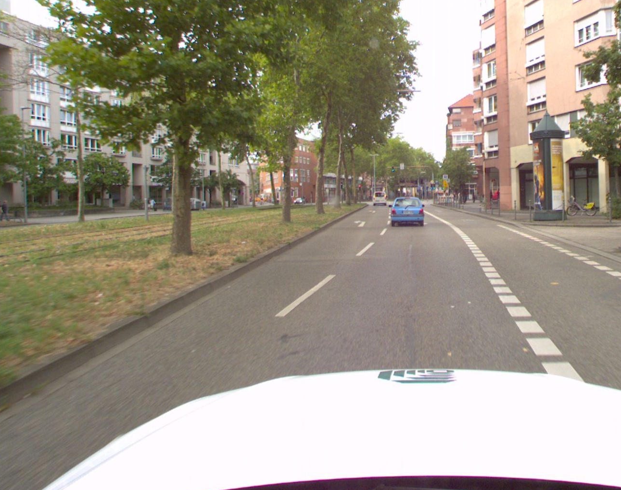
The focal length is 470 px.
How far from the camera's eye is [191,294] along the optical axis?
735 cm

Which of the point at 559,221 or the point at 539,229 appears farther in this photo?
the point at 559,221

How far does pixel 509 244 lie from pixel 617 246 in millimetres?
2908

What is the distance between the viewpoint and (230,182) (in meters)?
82.5

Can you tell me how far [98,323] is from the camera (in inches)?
224

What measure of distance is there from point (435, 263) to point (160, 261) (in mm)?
5668

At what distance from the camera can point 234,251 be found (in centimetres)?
1159

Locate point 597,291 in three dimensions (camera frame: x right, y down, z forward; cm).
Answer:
(437, 74, 649)

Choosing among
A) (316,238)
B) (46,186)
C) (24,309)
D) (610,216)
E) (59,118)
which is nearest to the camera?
(24,309)

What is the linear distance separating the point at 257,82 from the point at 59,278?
4.81 metres

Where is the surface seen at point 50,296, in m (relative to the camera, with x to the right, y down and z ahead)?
(-3.18, 0.59, 6.91)

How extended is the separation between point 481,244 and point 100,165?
51.7 meters

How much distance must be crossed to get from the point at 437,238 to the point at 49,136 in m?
55.2

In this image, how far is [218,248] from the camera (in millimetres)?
12521

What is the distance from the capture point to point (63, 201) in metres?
63.4

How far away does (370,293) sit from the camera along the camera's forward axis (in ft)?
24.1

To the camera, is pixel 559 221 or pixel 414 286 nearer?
pixel 414 286

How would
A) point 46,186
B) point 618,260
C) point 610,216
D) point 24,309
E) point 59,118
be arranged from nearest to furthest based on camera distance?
point 24,309
point 618,260
point 610,216
point 46,186
point 59,118

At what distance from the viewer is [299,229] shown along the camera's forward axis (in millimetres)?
18224

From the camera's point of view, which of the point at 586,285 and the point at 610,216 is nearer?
the point at 586,285

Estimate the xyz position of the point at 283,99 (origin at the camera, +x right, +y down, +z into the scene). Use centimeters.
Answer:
(-109, -663, 2159)

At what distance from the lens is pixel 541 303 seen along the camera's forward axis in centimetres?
606

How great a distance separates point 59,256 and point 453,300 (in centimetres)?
1031
